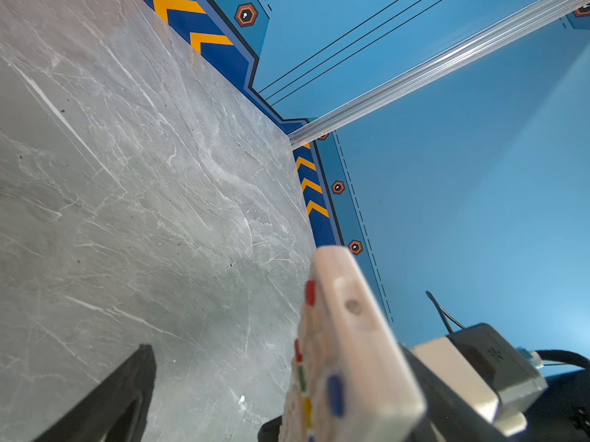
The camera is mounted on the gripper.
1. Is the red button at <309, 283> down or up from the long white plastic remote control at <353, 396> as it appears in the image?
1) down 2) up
2
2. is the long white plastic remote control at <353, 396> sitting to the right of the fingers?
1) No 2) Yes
2
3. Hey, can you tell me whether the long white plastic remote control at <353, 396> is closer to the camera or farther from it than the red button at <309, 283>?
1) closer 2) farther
1
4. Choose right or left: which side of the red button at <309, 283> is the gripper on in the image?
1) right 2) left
2
